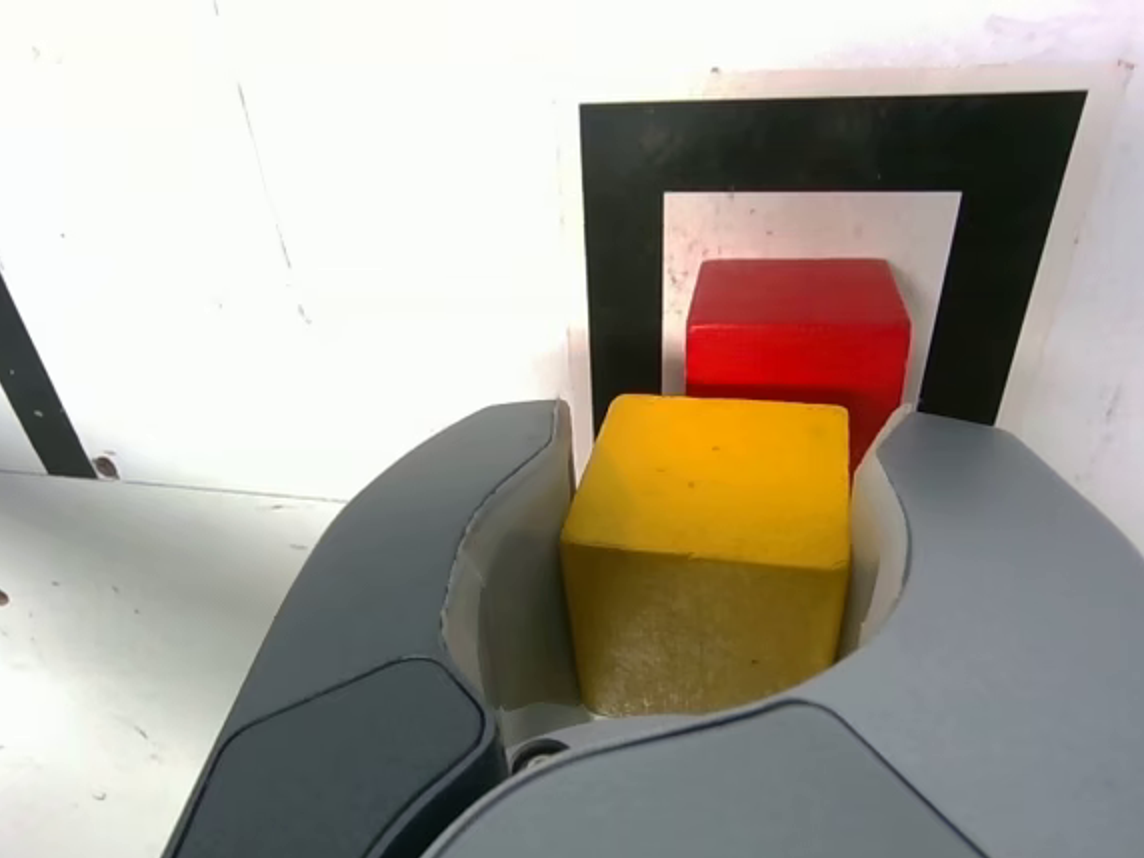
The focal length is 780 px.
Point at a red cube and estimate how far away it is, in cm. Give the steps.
Location: (797, 331)
Opposite edges: (687, 365), (909, 365)
Size in the image = 909 - 687 = 222 px
Physical size ≈ 4.0 cm
Depth = focal length × physical size / size in the image = 780 × 4.0 / 222 = 14.1 cm
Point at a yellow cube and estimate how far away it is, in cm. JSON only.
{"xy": [711, 547], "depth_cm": 10.7}
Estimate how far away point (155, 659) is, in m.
0.310
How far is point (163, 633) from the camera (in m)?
0.298
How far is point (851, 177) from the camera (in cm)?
16.2
